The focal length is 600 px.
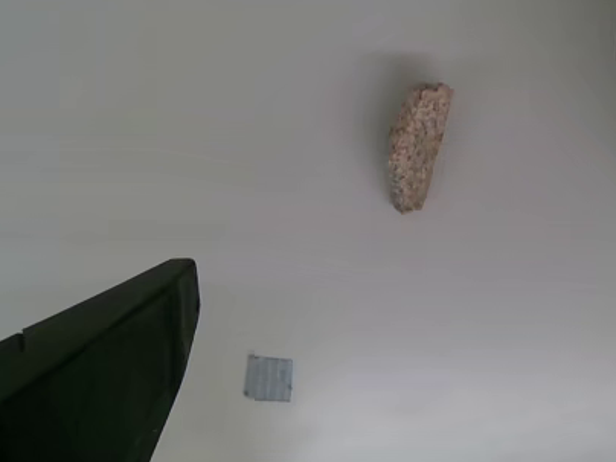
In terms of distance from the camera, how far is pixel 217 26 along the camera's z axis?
1.018 feet

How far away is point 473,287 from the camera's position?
33.6 centimetres

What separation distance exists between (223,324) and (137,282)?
0.240 metres

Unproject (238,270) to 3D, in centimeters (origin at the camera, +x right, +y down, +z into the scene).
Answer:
(-3.7, 2.1, 32.9)

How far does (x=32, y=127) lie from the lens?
31.5cm

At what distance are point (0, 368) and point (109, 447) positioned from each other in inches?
0.77

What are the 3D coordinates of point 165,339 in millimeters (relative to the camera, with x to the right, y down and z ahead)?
(-22, 16, 95)

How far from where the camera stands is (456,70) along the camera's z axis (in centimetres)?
31.7

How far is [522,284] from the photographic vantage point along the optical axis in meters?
0.336

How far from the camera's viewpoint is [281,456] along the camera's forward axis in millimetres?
344

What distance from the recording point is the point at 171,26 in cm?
31.0

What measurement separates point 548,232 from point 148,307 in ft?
0.956

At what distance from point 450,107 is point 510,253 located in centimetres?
9.0

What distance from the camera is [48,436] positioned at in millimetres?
70

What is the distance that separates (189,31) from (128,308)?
254mm

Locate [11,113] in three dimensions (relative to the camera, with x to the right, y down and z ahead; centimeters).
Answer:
(-15.0, -6.0, 31.3)

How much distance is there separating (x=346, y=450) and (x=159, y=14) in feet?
0.847

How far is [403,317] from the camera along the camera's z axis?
0.336 m
